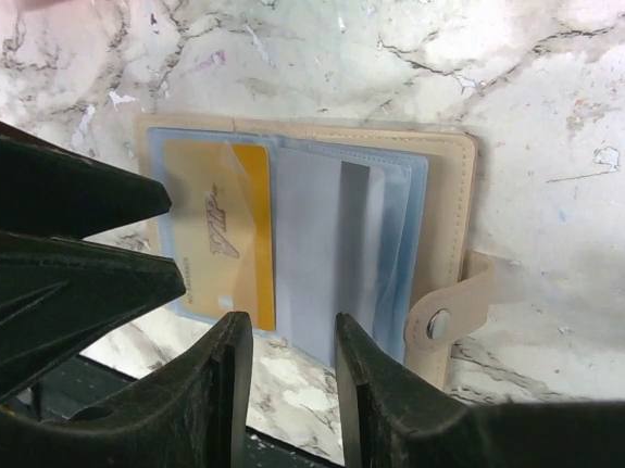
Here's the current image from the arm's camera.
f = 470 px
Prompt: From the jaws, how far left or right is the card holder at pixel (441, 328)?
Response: Best guess: 4.6 centimeters right.

